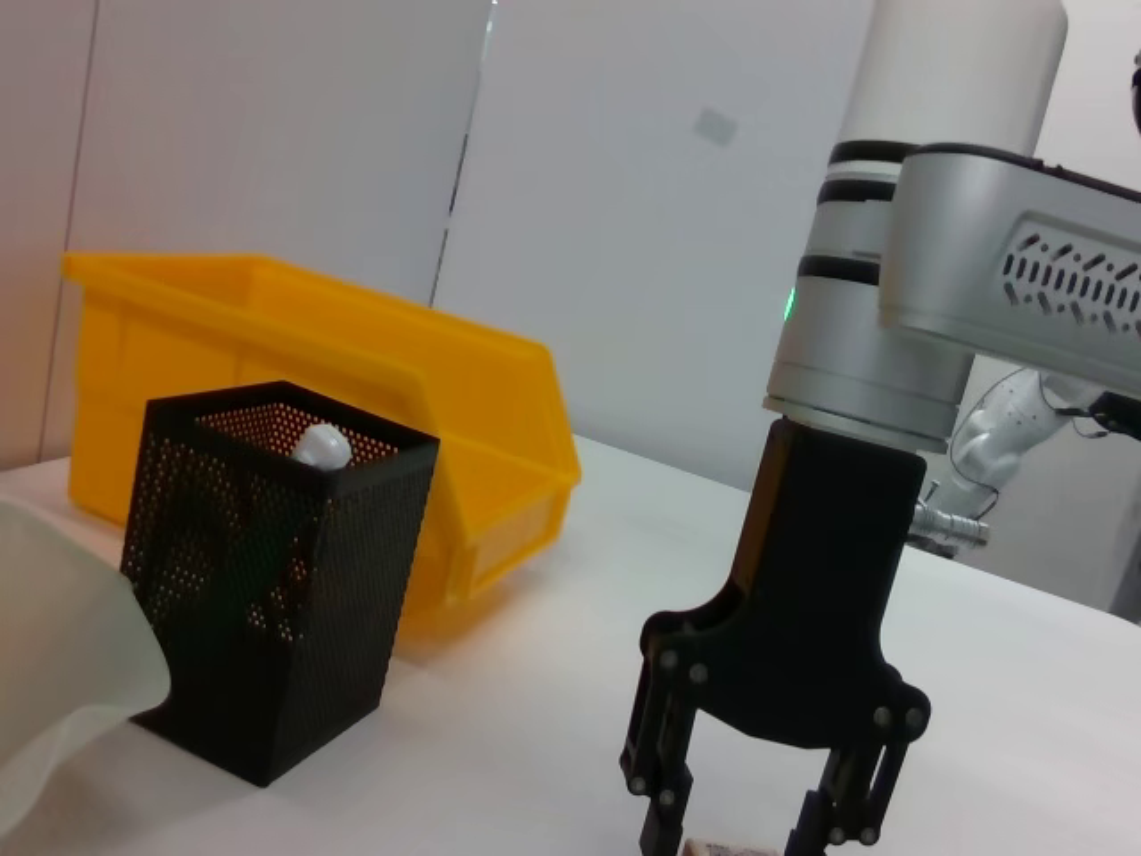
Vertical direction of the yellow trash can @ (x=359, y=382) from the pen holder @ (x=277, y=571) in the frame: up
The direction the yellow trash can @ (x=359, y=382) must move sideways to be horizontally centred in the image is right.
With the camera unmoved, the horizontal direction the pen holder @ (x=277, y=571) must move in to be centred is right.
